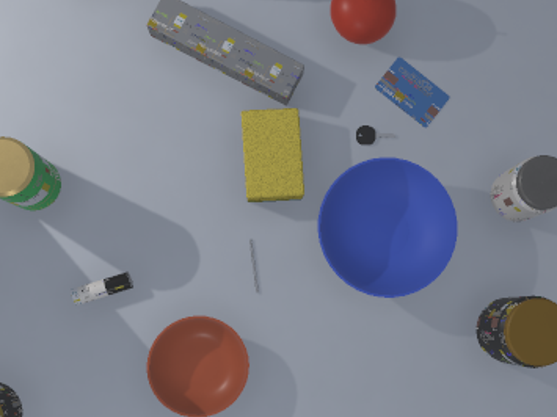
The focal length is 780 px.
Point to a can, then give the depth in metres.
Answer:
(16,174), 0.876 metres

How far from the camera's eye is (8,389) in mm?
947

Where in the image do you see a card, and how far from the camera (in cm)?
(411, 91), 102.2 cm

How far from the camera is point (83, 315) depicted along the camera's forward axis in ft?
3.206

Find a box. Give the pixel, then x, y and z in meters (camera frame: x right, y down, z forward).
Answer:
(225,49), at (-0.063, -0.195, 0.986)

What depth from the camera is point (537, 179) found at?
35.23 inches

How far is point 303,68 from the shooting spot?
990 millimetres

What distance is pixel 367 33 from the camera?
3.193ft

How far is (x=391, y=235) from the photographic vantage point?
993 mm

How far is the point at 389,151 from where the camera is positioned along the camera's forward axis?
1012mm

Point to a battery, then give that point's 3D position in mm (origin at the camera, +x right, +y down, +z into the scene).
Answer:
[102,289], at (-210, 98, 961)

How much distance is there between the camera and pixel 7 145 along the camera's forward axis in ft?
2.888
